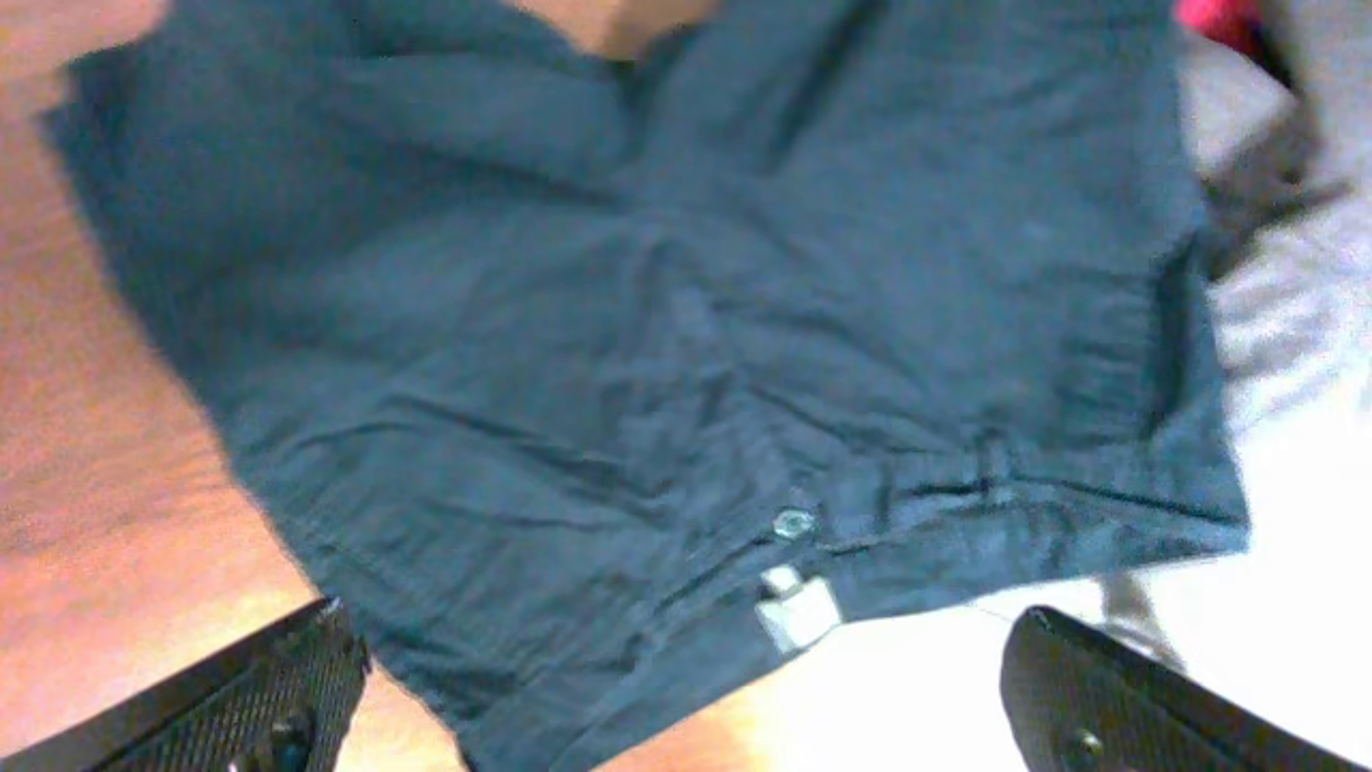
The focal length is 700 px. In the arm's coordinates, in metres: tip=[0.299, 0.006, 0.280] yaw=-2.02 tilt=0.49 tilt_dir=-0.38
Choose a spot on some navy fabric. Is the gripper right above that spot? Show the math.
Navy fabric: at (579, 307)
Spot straight below the gripper: (699, 479)
Offset right in the picture ≈ -0.068 m
Offset up in the picture ≈ 0.096 m
Picture right, in the arm's axes = (cos(yaw), sin(yaw)) = (cos(-2.02), sin(-2.02)) = (-0.434, -0.901)
Picture up, in the arm's axes = (-sin(yaw), cos(yaw)) = (0.901, -0.434)
Move = offset right * picture right + offset up * picture up = -0.068 * (-0.434, -0.901) + 0.096 * (0.901, -0.434) = (0.116, 0.020) m
Target = tip + move = (0.299, 0.006) + (0.116, 0.020) = (0.415, 0.026) m
Length of the move = sqrt(0.116^2 + 0.020^2) = 0.118 m
Lined up (within 0.02 m)? 0.118 >= 0.02, so no
